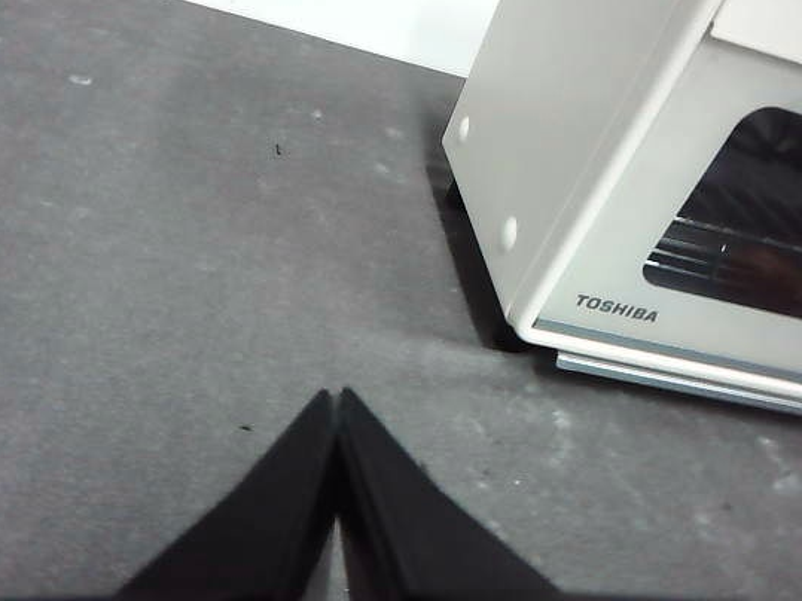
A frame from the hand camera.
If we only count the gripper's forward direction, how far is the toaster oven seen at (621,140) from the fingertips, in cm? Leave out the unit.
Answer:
15.5
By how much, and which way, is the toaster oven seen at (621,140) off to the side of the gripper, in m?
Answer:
right 0.109
